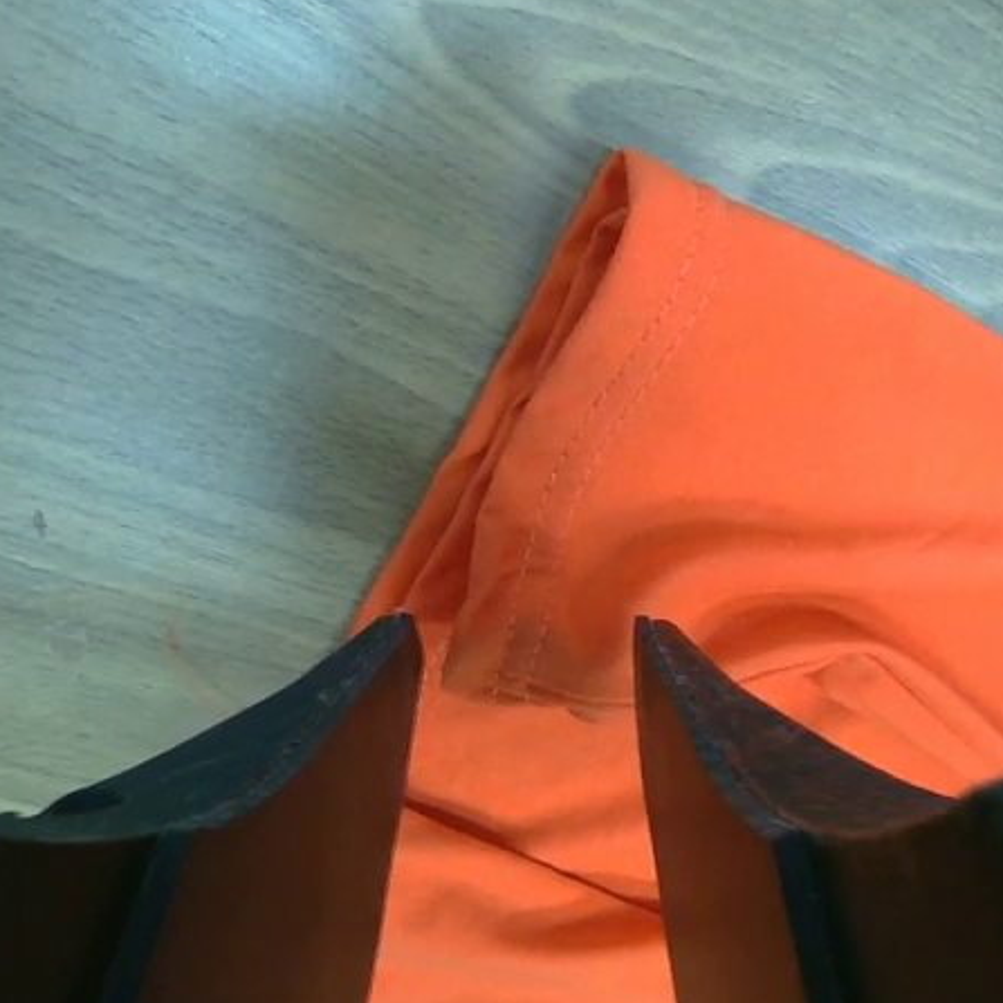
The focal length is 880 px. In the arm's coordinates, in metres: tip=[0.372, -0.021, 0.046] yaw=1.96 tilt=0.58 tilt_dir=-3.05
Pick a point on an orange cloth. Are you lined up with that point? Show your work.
Orange cloth: at (739, 436)
Where the gripper would land: (507, 588)
Gap right in the image ≈ 0.046 m
Gap up in the image ≈ 0.026 m
Image right, in the arm's axes = (cos(yaw), sin(yaw)) = (cos(1.96), sin(1.96)) = (-0.379, 0.925)
Image up, in the arm's axes = (-sin(yaw), cos(yaw)) = (-0.925, -0.379)
Move = gap right × image right + gap up × image up = 0.046 × (-0.379, 0.925) + 0.026 × (-0.925, -0.379) = (-0.041, 0.033) m
Target = tip + move = (0.372, -0.021) + (-0.041, 0.033) = (0.331, 0.012) m
Length of the move = √((-0.041)² + 0.033²) = 0.053 m
Lined up (within 0.02 m)? 0.053 ≥ 0.02, so no
